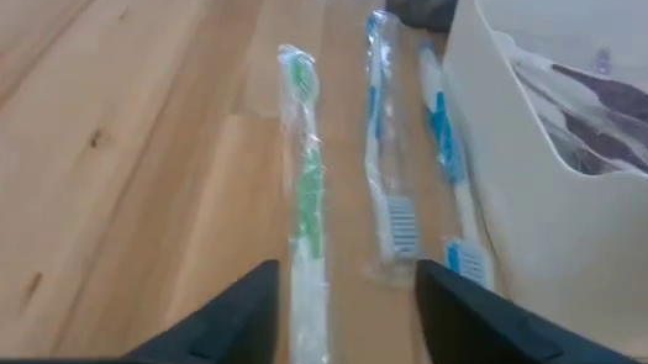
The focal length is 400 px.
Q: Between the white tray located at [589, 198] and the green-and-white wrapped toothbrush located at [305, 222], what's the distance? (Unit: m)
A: about 0.101 meters
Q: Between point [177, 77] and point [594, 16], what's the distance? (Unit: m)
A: about 0.234 meters
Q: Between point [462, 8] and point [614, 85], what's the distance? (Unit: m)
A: about 0.082 meters
